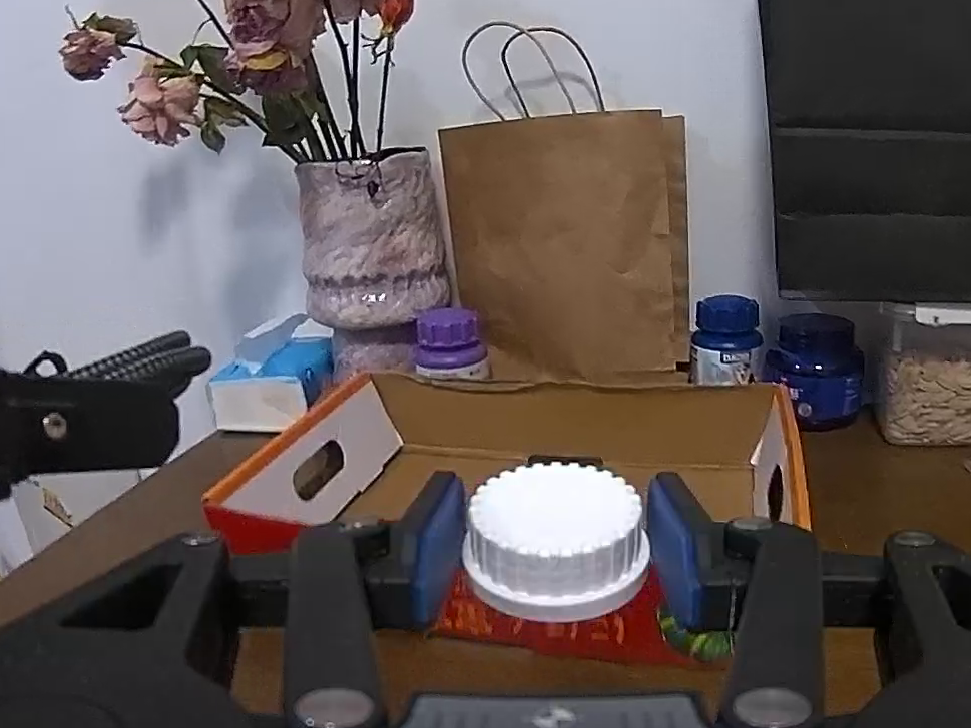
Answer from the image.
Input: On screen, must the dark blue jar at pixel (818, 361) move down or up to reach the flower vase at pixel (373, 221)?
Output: Up
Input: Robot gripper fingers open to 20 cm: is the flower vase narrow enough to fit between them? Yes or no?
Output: Yes
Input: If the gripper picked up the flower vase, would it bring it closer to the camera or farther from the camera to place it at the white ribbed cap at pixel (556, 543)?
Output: Closer
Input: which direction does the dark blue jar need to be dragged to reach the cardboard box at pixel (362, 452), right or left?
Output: Left
